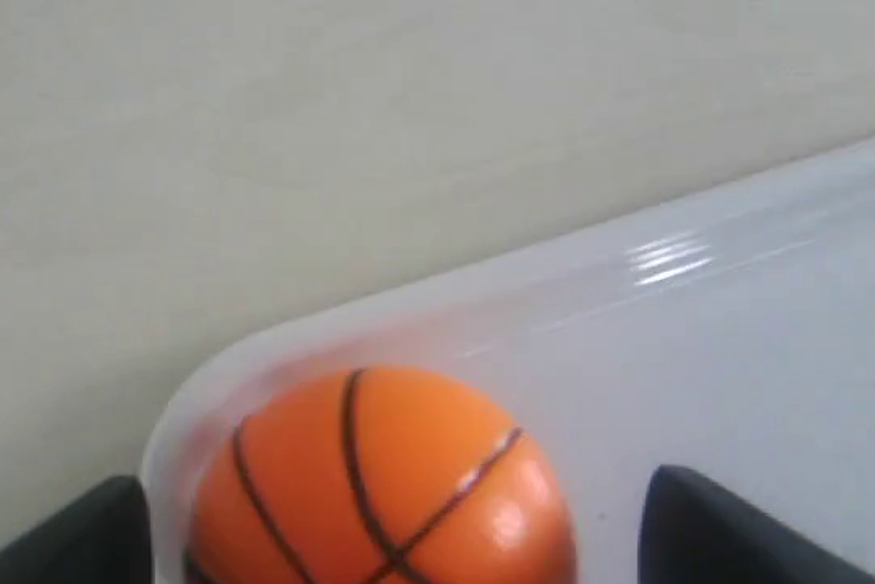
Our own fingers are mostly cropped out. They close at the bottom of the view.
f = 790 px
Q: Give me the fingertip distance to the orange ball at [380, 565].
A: The orange ball at [380, 565] is 23 millimeters away.
